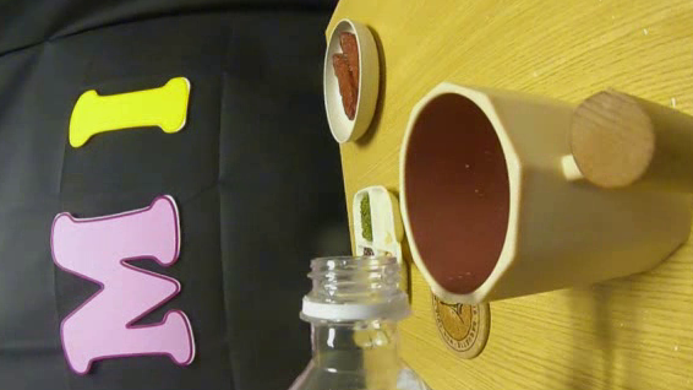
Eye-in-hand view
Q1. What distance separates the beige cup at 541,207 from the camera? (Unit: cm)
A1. The beige cup at 541,207 sits about 10.1 centimeters away.

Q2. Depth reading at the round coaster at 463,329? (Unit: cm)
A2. About 31.6 centimeters from the camera.

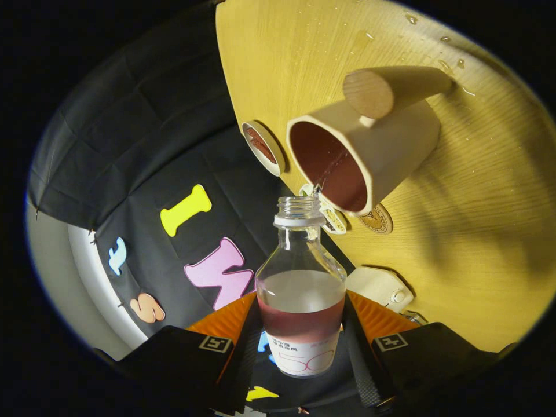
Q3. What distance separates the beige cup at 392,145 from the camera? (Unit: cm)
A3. The beige cup at 392,145 sits about 9.1 centimeters away.

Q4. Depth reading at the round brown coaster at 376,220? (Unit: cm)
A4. About 30.2 centimeters from the camera.

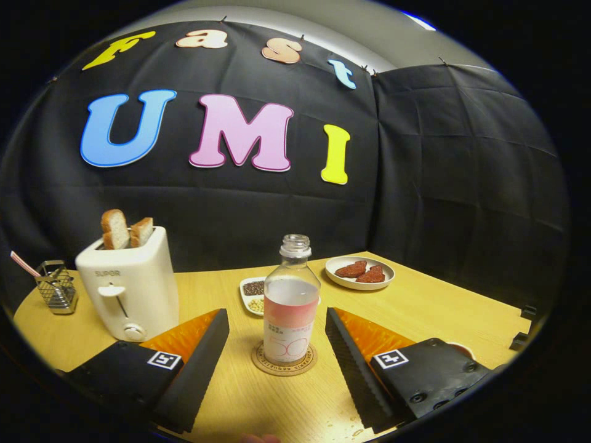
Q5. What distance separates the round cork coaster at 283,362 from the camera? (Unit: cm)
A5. The round cork coaster at 283,362 sits about 19.0 centimeters away.

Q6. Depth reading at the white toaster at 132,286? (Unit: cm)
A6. About 16.0 centimeters from the camera.

